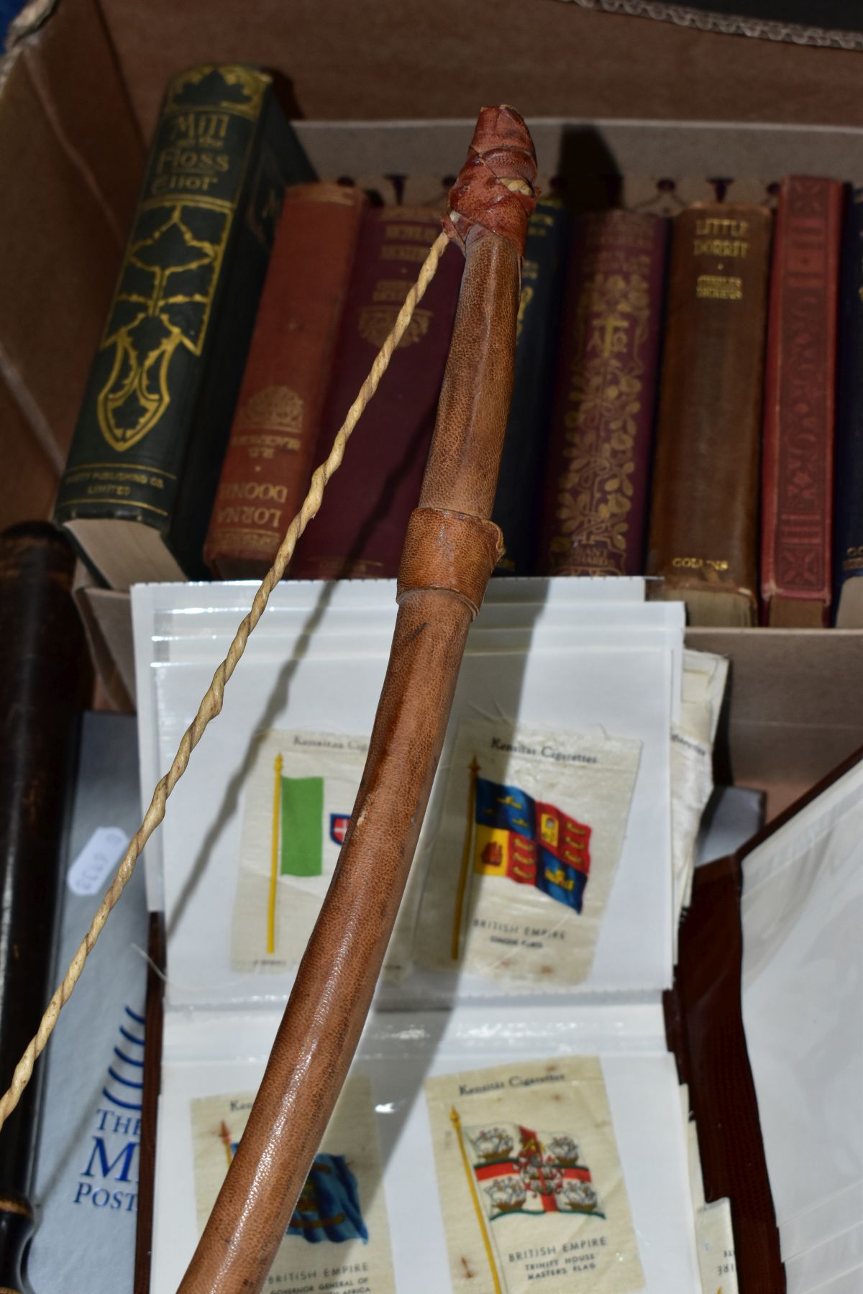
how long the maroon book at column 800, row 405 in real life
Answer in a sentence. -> Measured along its longest side, the maroon book at column 800, row 405 is about 14.2 centimetres.
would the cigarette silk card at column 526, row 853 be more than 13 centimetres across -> no
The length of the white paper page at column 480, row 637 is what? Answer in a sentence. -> The object referred to as the white paper page at column 480, row 637 is roughly 15.8 centimetres long.
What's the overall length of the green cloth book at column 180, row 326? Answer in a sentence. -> The estimate for the length of the green cloth book at column 180, row 326 is 17.2 centimetres.
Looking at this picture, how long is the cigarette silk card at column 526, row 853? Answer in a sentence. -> Based on the photo, the length of the cigarette silk card at column 526, row 853 is estimated at 7.7 centimetres.
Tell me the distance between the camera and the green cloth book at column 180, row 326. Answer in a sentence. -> From the lens, the green cloth book at column 180, row 326 is about 55.6 centimetres away.
